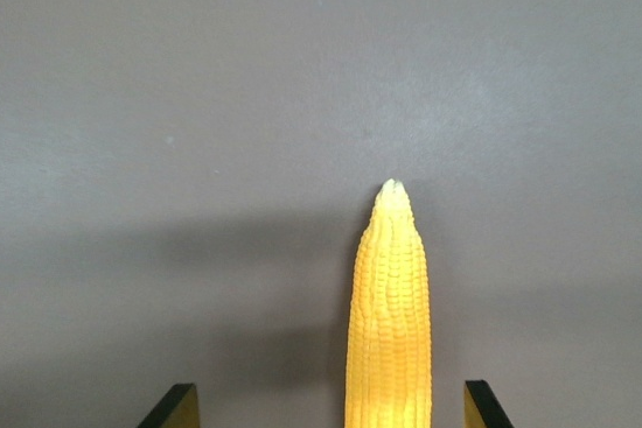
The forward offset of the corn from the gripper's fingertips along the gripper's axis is sixty-six millimetres.
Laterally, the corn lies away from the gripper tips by twenty-five millimetres right.
